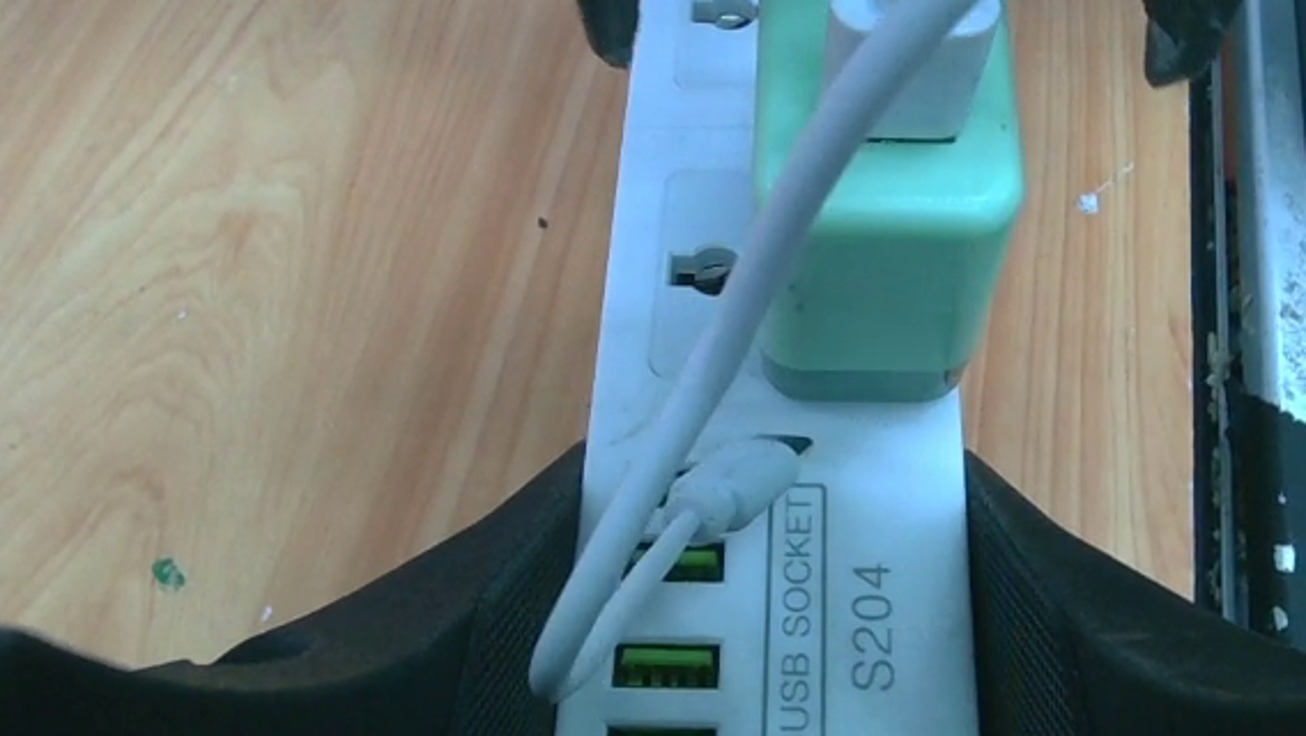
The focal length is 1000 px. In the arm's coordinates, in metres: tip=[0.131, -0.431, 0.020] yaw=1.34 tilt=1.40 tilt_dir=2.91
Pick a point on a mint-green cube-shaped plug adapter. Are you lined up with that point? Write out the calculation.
Mint-green cube-shaped plug adapter: pixel (872, 332)
Spot straight below the gripper: (780, 464)
Gap right in the image ~ 0.010 m
Gap up in the image ~ -0.004 m
Image right, in the arm's axes = (cos(yaw), sin(yaw)) = (cos(1.34), sin(1.34)) = (0.229, 0.973)
Image up, in the arm's axes = (-sin(yaw), cos(yaw)) = (-0.973, 0.229)
Move = gap right * image right + gap up * image up = 0.010 * (0.229, 0.973) + (-0.004) * (-0.973, 0.229) = (0.006, 0.009) m
New position = tip + move = (0.131, -0.431) + (0.006, 0.009) = (0.137, -0.422) m
Distance to move = sqrt(0.006**2 + 0.009**2) = 0.011 m
Lined up (within 0.02 m)? 0.011 < 0.02, so yes
